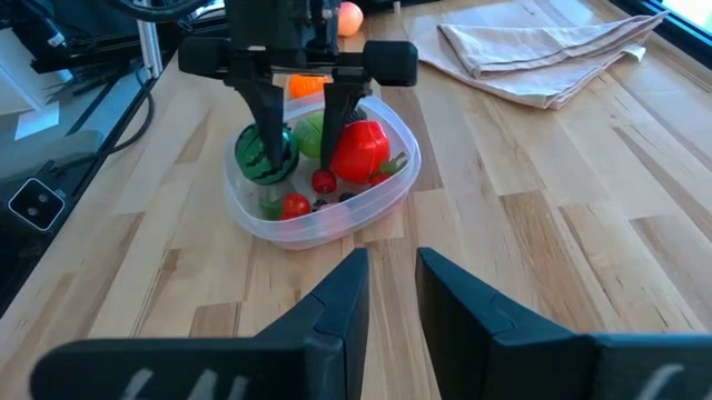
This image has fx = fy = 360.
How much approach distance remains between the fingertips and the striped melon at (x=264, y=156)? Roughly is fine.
8 in
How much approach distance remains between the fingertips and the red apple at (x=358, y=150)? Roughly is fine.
8 in
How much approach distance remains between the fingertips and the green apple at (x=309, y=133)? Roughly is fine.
9 in
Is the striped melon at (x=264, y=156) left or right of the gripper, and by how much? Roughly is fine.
4 in left
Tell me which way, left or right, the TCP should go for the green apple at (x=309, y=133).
left
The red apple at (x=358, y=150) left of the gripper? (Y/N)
Y
